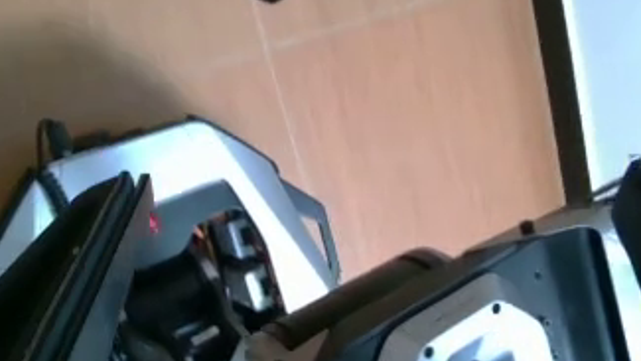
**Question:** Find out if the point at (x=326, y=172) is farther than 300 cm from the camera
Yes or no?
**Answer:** no

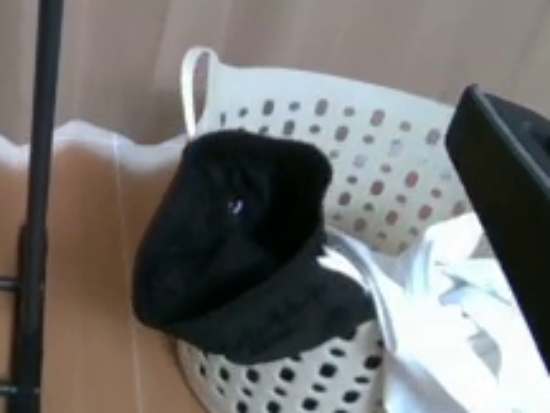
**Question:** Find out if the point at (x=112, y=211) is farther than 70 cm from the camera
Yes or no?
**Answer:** yes

